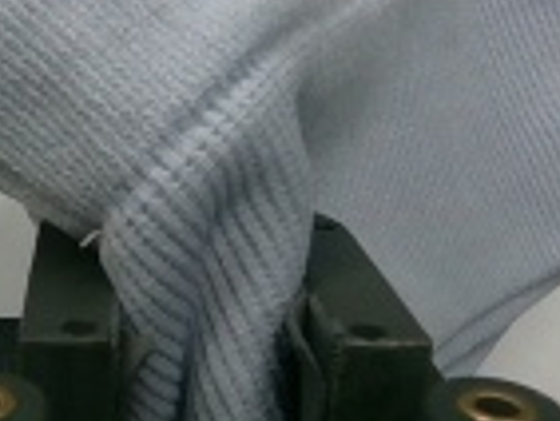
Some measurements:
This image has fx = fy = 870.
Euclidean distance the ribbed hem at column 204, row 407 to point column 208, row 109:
0.032 meters
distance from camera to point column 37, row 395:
0.073 meters
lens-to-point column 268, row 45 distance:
0.101 meters
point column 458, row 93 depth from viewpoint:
0.139 meters
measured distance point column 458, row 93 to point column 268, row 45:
0.047 meters
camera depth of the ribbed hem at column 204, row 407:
0.091 meters
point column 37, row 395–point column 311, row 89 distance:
0.053 meters
